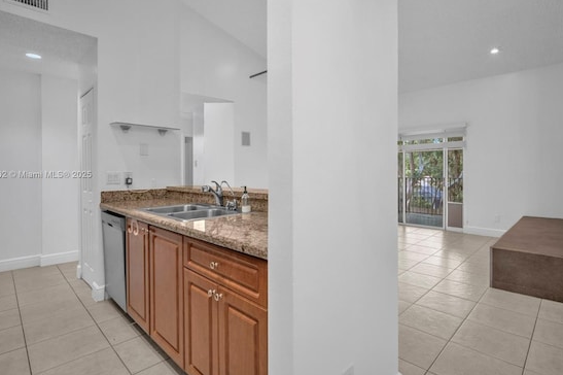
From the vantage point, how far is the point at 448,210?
6.11 m

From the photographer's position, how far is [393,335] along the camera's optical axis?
62.8 inches

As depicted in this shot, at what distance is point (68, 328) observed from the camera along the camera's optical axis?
8.10 ft

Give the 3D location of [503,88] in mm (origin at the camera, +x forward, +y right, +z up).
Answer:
(5101, 3970, 1777)

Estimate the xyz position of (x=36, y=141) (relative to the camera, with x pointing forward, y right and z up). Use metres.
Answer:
(3.97, -3.22, 0.61)

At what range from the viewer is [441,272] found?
361cm

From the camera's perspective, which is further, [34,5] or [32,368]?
[34,5]

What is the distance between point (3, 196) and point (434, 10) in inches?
235

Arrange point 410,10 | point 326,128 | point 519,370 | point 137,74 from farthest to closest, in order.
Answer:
point 410,10 > point 137,74 > point 519,370 > point 326,128

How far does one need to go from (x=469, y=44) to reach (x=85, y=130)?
536 centimetres

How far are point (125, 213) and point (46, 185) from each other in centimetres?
251

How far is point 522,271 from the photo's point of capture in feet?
9.77

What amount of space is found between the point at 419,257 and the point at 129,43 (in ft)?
14.9

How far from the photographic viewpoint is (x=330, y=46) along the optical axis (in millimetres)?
1086

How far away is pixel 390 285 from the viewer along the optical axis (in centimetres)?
155

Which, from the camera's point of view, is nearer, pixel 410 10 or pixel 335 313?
pixel 335 313

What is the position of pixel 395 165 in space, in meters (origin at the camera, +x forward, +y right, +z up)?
(1.54, 0.60, 0.12)

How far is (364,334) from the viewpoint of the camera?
136 centimetres

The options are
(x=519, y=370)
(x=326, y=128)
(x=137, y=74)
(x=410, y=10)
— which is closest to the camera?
(x=326, y=128)

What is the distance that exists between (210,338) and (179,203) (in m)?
1.88

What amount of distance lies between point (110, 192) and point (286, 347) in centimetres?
274

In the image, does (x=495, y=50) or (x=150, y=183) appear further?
(x=495, y=50)

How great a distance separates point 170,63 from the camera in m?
3.43
